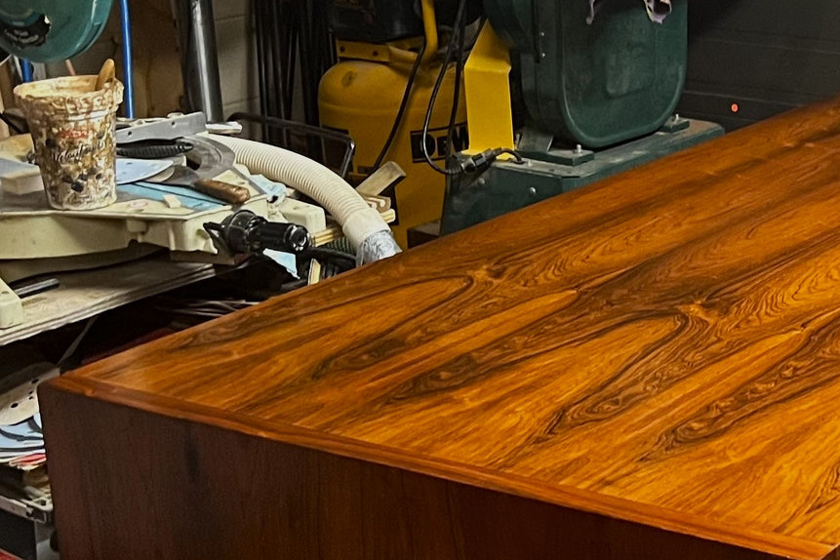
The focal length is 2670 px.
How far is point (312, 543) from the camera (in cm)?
265.3
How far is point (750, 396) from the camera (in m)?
2.75
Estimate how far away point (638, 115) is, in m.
4.28
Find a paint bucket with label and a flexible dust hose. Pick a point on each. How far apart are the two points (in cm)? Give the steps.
Paint bucket with label: at (73, 137), depth ≈ 311.5 cm
Flexible dust hose: at (320, 193), depth ≈ 345.6 cm
Offset across the image ≈ 23.9 cm
Depth offset = 345.6 - 311.5 = 34.1 cm
Straight-line distance = √(offset across the image² + depth offset²) = √(23.9² + 34.1²) = 41.6 cm
